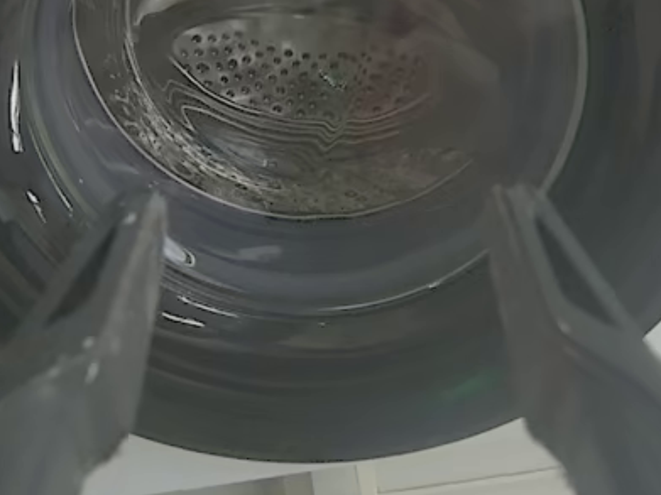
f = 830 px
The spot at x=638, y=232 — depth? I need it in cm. 45.5 centimeters or so.
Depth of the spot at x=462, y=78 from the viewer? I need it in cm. I'd estimate 48.2 centimeters.
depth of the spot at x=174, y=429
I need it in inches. The depth is 21.3 inches.
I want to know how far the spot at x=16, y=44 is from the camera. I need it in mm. The spot at x=16, y=44 sits about 449 millimeters away.
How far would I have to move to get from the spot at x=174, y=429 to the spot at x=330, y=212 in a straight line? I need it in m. Somewhere around 0.170 meters.
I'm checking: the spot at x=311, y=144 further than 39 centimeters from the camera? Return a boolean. True
